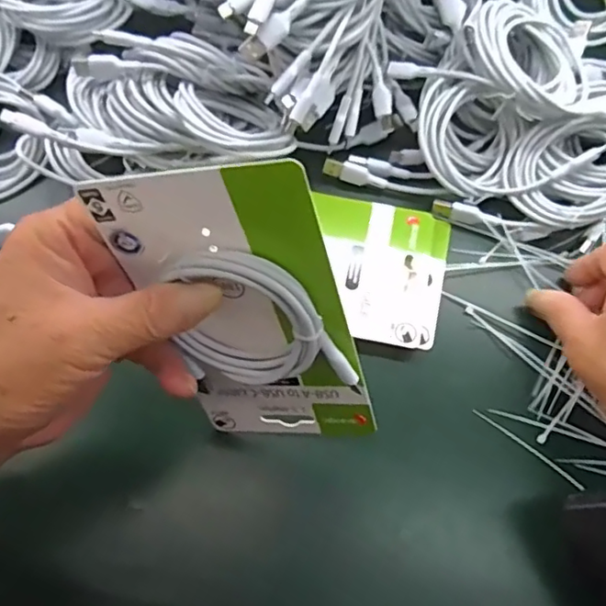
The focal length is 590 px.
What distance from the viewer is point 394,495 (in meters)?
0.383

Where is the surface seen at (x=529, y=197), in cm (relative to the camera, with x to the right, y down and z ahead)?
(15.7, -7.3, 40.8)

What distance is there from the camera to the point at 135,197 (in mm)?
240

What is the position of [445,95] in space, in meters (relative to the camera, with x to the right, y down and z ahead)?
(0.097, -0.142, 0.402)

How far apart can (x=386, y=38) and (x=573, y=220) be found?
0.596 feet

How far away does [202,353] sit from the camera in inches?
11.50

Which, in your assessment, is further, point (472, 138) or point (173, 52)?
point (472, 138)

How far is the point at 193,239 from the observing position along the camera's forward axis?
25.0 centimetres

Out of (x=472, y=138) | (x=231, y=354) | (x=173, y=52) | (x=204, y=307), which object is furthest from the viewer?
(x=472, y=138)

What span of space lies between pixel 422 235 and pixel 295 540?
0.219m

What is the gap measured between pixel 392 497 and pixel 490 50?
0.301 m

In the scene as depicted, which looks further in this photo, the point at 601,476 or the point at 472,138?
the point at 472,138

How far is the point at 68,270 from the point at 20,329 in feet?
0.105

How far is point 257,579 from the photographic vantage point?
35.4 centimetres

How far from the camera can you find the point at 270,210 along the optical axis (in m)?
0.232

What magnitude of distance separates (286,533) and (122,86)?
31.4cm

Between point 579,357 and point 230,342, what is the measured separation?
0.635ft

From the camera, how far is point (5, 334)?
0.231 meters

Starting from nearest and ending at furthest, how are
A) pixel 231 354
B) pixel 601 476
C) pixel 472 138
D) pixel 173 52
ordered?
pixel 231 354
pixel 601 476
pixel 173 52
pixel 472 138

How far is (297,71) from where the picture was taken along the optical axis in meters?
0.369

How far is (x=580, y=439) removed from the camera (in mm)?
361

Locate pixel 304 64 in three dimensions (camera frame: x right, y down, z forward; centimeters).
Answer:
(0.1, -14.9, 36.8)
